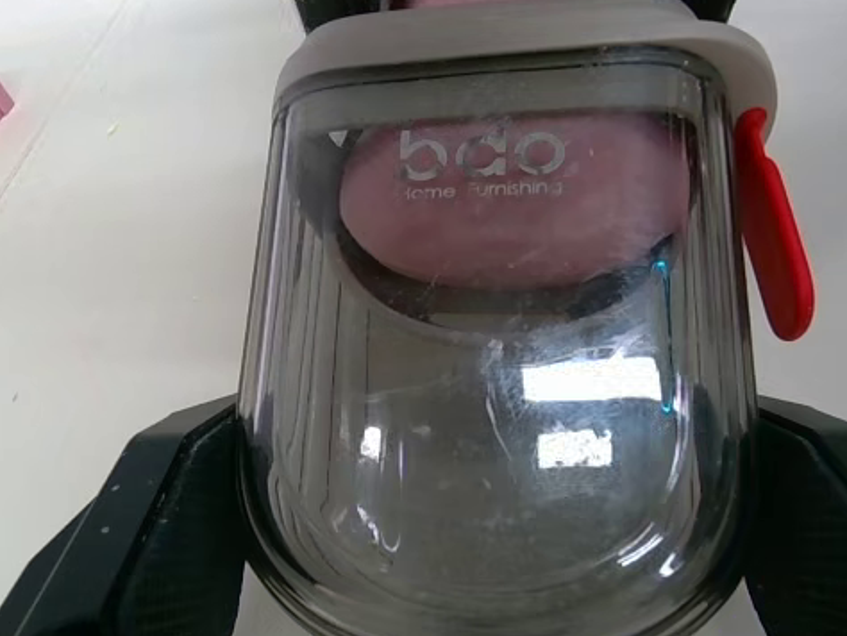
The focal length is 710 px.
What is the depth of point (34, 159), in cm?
21.2
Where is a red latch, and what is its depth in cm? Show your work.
Location: (774, 233)
Edges: (738, 123), (802, 337)
Size in the image = √((802 − 738)² + (337 − 123)²) = 223 px
Real size ≈ 3.2 cm
Distance from the camera = focal length × real size ÷ size in the image = 710 × 3.2 ÷ 223 = 10.2 cm
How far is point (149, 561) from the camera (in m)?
0.064
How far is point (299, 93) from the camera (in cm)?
9.8
